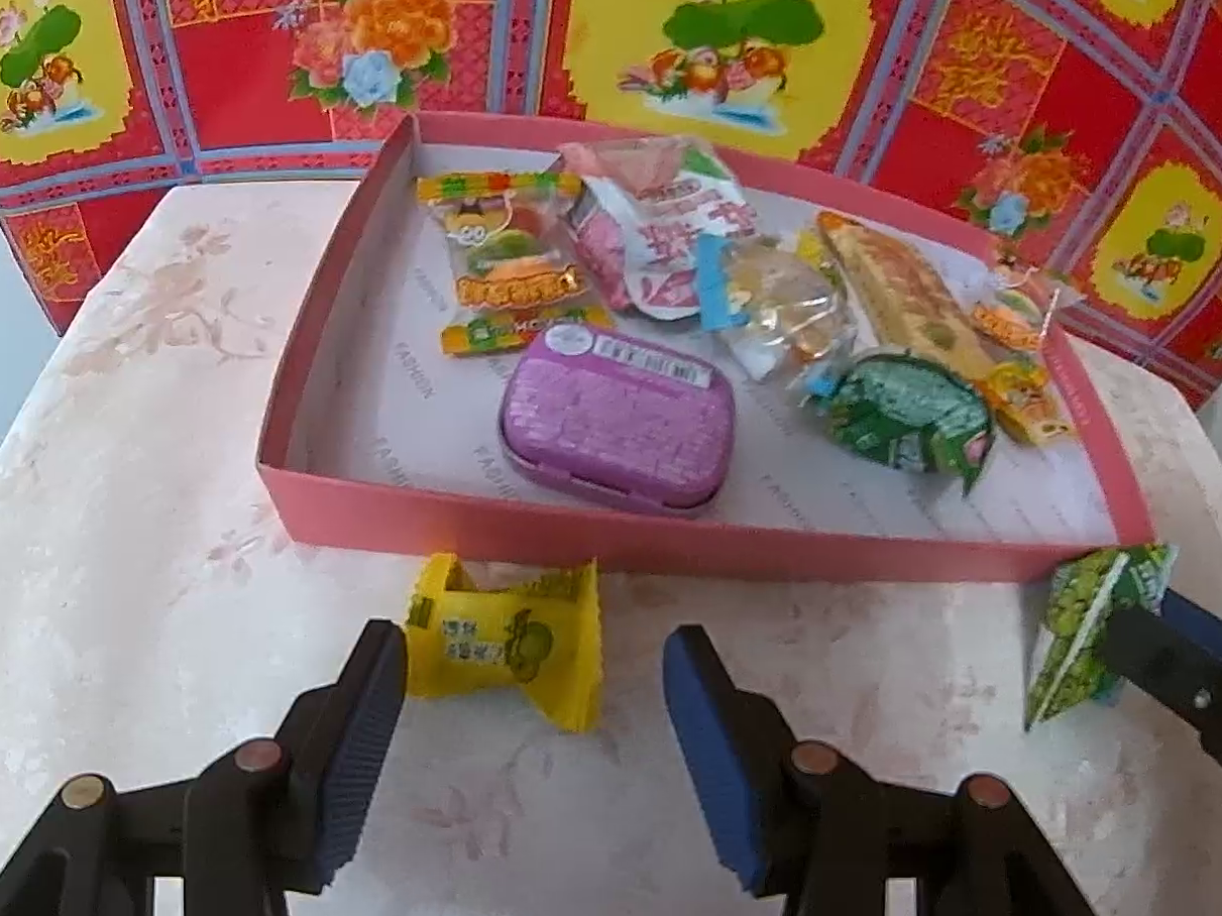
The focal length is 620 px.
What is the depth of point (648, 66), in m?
0.188
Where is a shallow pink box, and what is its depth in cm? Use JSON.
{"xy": [379, 441], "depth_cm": 15.7}
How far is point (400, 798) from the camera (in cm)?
11.0
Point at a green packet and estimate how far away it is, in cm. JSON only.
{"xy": [900, 410], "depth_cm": 14.4}
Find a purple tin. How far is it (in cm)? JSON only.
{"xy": [615, 419], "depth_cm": 14.6}
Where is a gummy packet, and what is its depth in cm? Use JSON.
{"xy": [659, 191], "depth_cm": 18.1}
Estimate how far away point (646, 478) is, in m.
0.140
